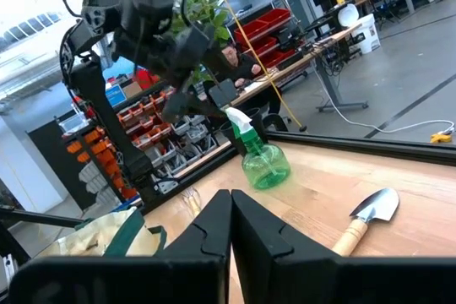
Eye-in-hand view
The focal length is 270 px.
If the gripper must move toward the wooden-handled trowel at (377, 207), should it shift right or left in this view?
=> right
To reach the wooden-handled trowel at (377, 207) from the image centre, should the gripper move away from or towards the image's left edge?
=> away from
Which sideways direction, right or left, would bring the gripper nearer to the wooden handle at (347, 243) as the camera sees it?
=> right
